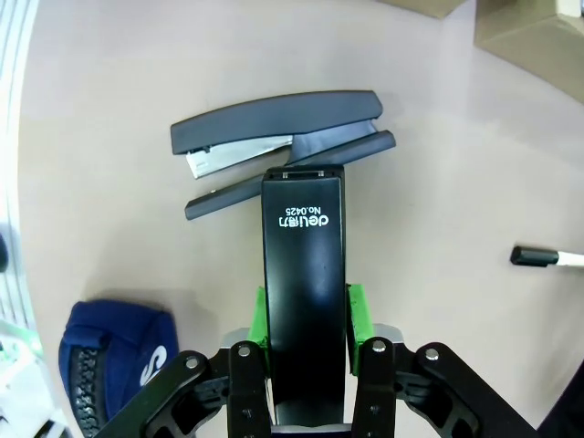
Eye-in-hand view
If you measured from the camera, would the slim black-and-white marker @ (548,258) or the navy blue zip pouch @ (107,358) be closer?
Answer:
the navy blue zip pouch
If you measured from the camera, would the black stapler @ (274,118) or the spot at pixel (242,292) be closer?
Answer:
the black stapler @ (274,118)
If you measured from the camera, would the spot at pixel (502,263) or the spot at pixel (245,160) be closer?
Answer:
the spot at pixel (245,160)
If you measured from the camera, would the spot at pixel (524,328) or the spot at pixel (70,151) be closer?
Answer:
the spot at pixel (70,151)
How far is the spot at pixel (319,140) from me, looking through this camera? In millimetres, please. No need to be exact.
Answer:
168mm
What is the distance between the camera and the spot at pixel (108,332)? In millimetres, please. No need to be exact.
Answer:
175mm
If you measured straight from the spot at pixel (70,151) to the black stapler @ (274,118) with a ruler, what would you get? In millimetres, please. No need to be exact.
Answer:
148mm
